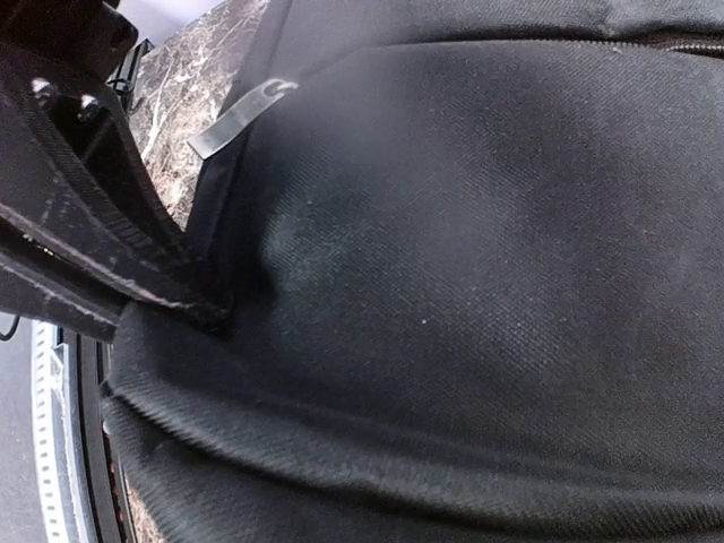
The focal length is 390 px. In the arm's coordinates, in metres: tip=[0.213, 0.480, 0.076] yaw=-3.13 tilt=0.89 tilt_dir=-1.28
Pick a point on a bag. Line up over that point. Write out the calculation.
Bag: at (464, 236)
Going straight down, the gripper lands at: (353, 468)
Gap right in the picture ~ 0.035 m
Gap up in the picture ~ 0.049 m
Picture right, in the arm's axes = (cos(yaw), sin(yaw)) = (cos(-3.13), sin(-3.13)) = (-1.000, -0.012)
Picture up, in the arm's axes = (-sin(yaw), cos(yaw)) = (0.012, -1.000)
Move = gap right * picture right + gap up * picture up = 0.035 * (-1.000, -0.012) + 0.049 * (0.012, -1.000) = (-0.034, -0.049) m
Goal = tip + move = (0.213, 0.480) + (-0.034, -0.049) = (0.179, 0.431) m
Distance to move = sqrt((-0.034)**2 + (-0.049)**2) = 0.060 m
Lined up before the move (within 0.02 m)? 0.060 >= 0.02, so no
